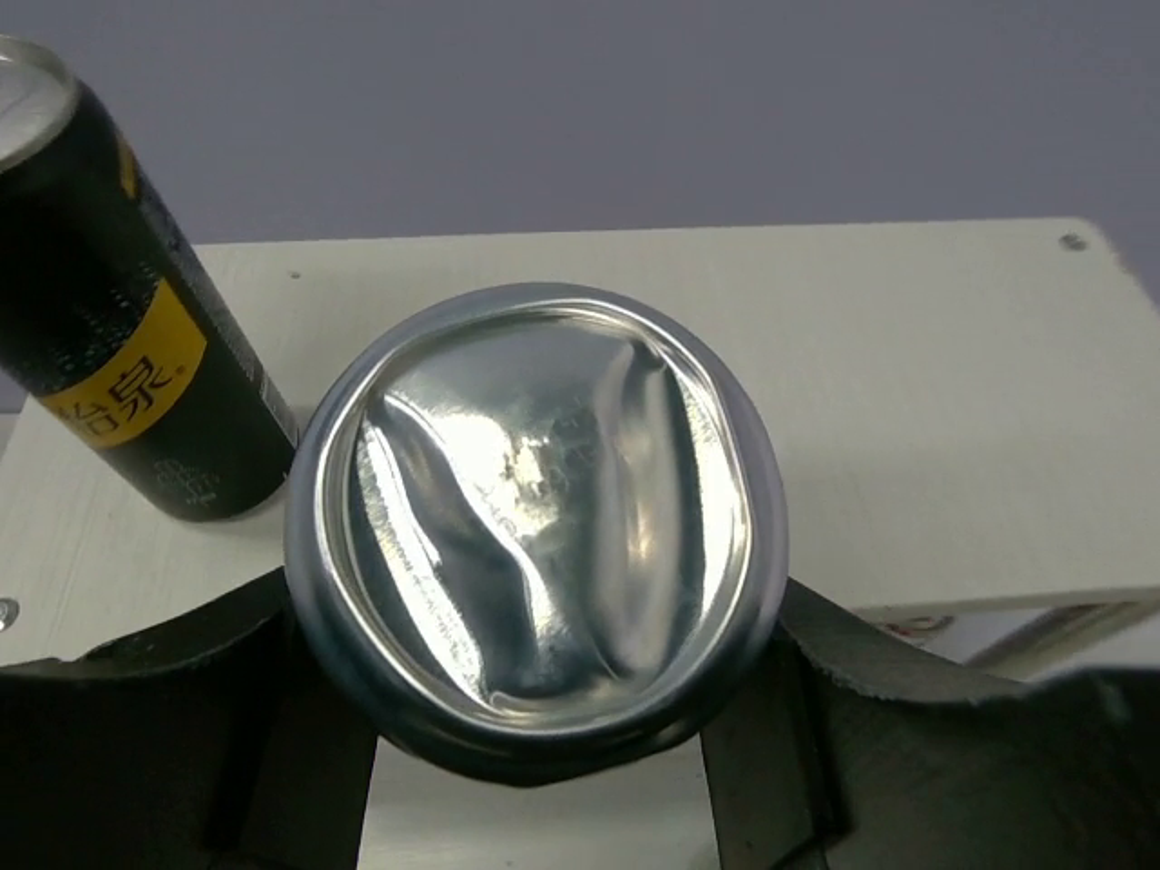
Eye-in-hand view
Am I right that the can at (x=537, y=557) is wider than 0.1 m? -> No
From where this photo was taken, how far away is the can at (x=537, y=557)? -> 89 mm
